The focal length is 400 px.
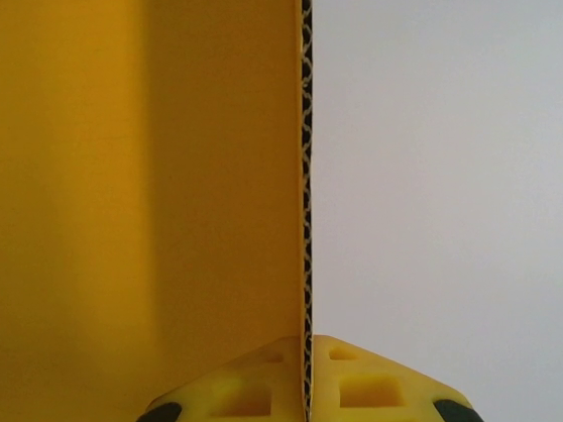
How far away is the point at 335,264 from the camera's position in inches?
15.51

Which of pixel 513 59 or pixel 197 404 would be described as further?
pixel 513 59

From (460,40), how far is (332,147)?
0.472 feet

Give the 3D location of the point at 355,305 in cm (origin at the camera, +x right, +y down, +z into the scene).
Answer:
(7.5, 9.5, 39.4)

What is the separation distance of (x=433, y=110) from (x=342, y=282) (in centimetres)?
18.4

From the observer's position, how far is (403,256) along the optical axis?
1.218 feet

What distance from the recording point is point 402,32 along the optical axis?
0.339m

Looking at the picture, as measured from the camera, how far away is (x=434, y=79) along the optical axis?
0.337 m

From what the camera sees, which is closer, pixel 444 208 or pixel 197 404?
pixel 197 404

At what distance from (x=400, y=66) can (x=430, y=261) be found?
181 mm

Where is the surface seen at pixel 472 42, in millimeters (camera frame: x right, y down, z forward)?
(162, -143, 323)

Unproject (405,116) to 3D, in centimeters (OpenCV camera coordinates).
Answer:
(11.2, -8.6, 35.1)

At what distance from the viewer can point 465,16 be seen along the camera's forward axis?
12.65 inches

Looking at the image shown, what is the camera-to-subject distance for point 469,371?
36.1 cm

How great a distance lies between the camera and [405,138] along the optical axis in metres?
0.355

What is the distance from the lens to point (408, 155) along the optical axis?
356 mm

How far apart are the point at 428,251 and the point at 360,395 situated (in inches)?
12.40

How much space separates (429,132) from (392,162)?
41 millimetres

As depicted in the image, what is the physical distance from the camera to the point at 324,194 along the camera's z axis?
38.8 cm

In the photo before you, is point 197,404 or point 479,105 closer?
point 197,404

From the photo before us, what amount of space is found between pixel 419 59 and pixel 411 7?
0.044 metres
